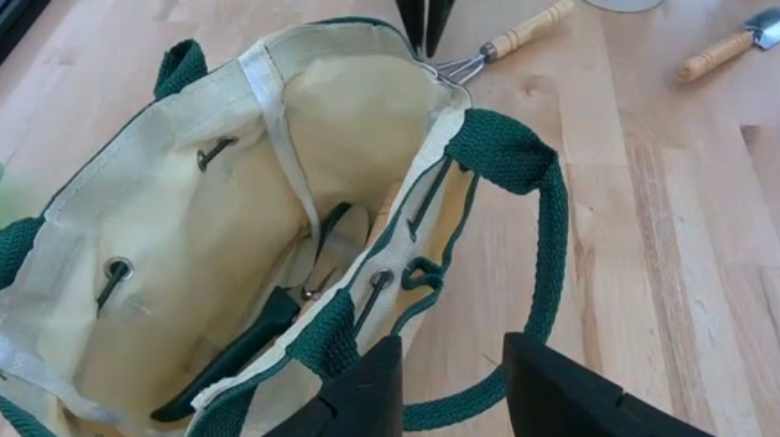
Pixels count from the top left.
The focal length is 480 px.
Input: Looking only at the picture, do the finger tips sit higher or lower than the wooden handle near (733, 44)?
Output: Lower.
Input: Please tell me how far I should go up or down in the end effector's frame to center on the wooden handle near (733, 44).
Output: Up 9.8 cm.
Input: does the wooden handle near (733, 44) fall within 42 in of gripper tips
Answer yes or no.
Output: Yes.
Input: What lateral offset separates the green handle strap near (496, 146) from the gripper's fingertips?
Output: Right 2.4 cm.
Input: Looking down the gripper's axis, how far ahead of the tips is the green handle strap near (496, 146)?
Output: 8.7 cm.
